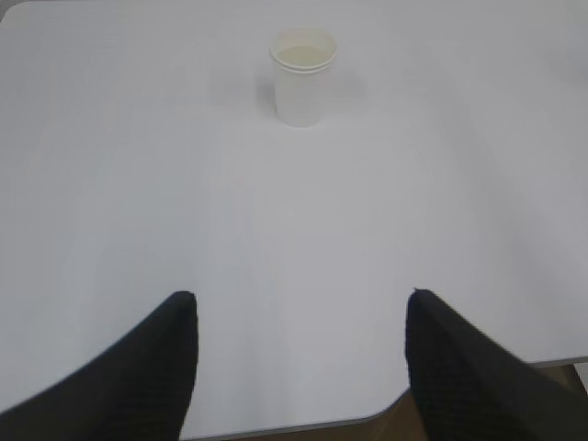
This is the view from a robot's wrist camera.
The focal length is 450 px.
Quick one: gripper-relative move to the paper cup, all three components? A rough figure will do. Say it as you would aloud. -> five millimetres to the right, fifty-one millimetres up, four hundred twenty-four millimetres forward
